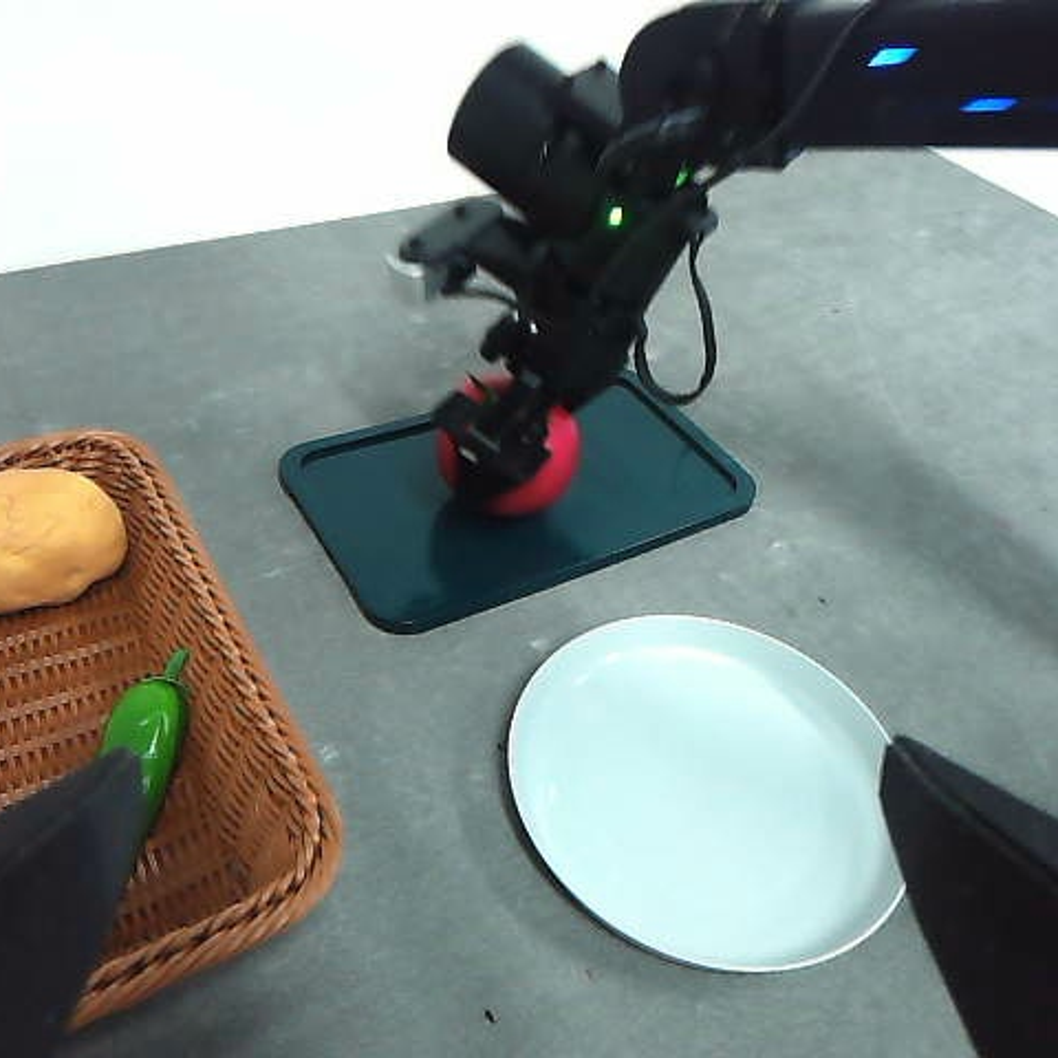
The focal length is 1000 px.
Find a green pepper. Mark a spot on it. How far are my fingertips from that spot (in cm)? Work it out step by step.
Where the fingertips would meet: pixel (524, 770), depth ≈ 12.3 cm
Green pepper: pixel (144, 730), depth ≈ 41.3 cm
Ahead = object depth − fingertip depth = 41.3 − 12.3 = 29.0 cm
Right of the fingertips ≈ -15.4 cm
Down from the fingertips ≈ 5.3 cm
Straight-line distance = √(ahead² + right² + down²) = √(29.0² + (-15.4)² + 5.3²) = 33.3 cm
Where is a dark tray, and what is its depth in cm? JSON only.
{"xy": [435, 563], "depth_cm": 55.8}
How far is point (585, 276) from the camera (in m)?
0.46
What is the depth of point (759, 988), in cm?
40.5
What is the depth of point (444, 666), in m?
0.51
